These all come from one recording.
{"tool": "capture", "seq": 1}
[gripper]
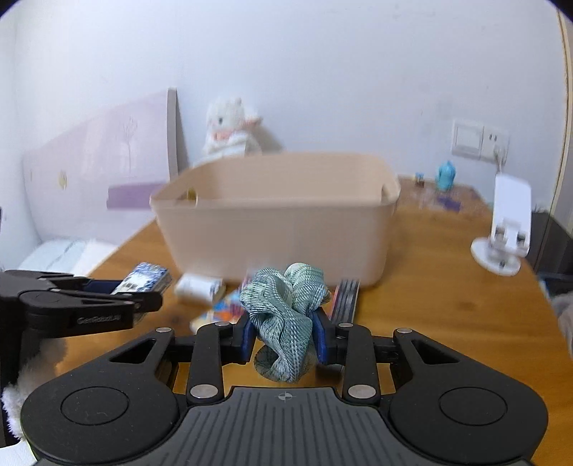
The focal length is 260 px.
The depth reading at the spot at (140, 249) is 421mm.
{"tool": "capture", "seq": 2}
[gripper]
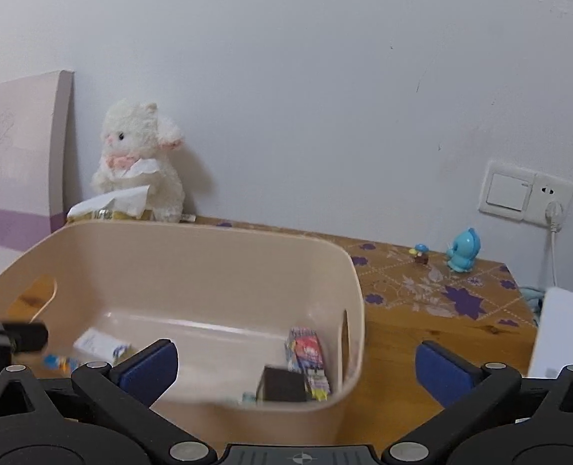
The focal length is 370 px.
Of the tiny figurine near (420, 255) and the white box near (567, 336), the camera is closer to the white box.
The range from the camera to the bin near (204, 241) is 348mm.
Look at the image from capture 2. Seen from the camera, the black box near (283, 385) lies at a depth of 260mm.
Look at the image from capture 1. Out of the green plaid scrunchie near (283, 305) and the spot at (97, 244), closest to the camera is the green plaid scrunchie near (283, 305).
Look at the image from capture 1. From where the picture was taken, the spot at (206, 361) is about 71mm away.
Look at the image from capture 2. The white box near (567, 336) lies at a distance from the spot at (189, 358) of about 350mm.
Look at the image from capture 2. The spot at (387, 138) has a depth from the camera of 543mm.
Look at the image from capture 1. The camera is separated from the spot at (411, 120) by 535mm.
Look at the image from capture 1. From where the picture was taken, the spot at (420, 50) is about 428mm away.
